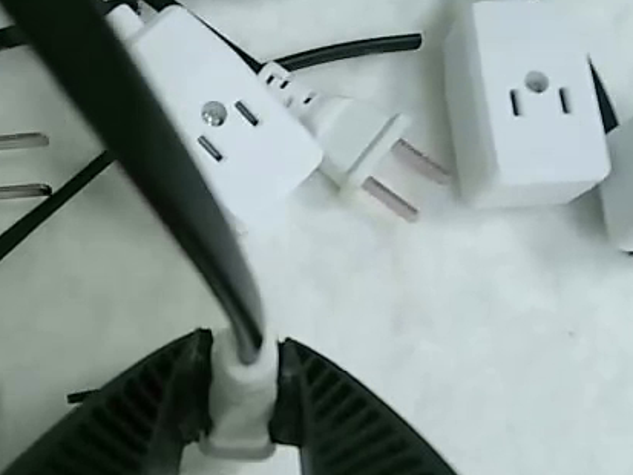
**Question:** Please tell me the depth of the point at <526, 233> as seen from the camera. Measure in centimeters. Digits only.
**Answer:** 18.5

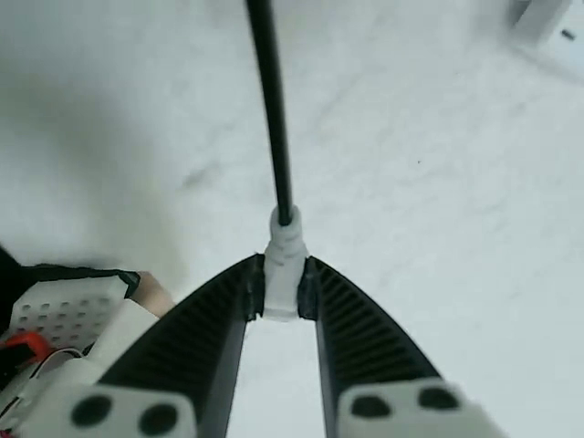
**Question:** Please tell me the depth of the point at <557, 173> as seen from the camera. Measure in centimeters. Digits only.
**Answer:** 20.6

